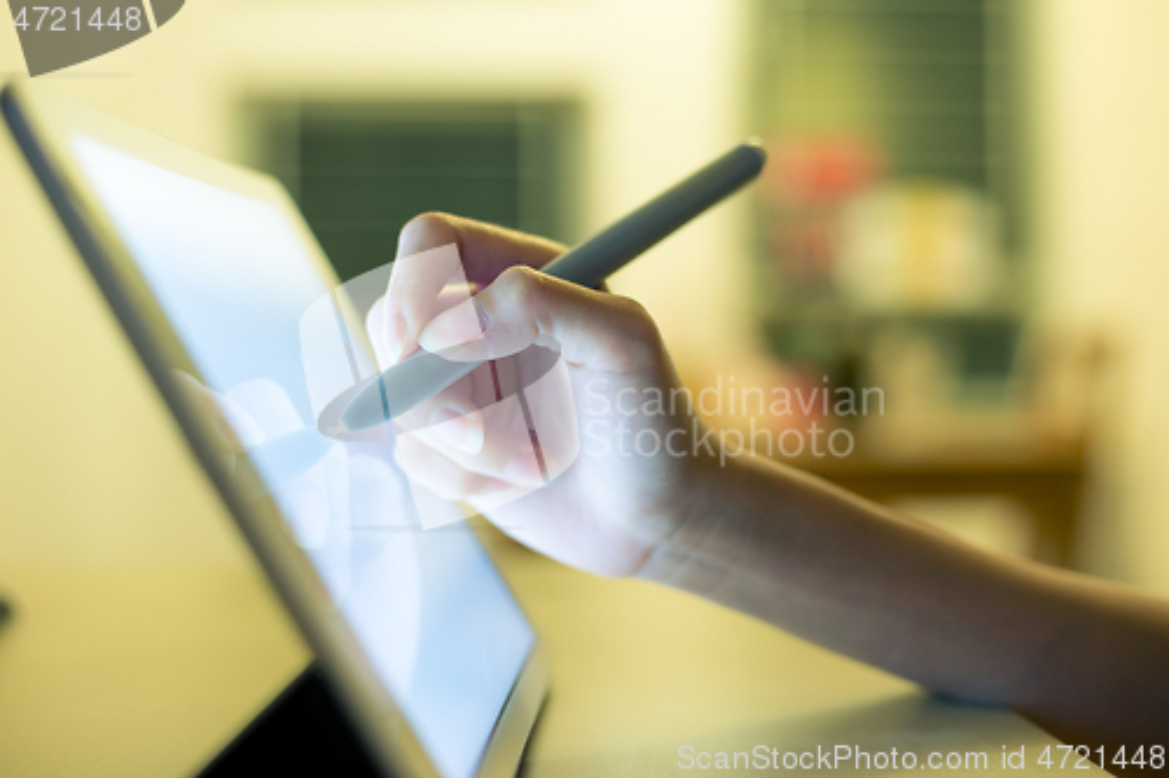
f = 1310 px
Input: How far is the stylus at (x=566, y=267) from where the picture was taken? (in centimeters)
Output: Around 33.7 cm.
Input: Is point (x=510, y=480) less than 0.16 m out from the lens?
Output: No.
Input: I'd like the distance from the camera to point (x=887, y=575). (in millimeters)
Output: Looks like 343 mm.
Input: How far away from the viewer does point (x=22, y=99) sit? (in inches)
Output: Roughly 9.5 in.
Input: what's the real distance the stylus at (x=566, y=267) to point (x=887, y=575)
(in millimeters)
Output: The distance is about 116 mm.
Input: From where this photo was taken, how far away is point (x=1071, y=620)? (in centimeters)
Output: I'd say 34.8 cm.
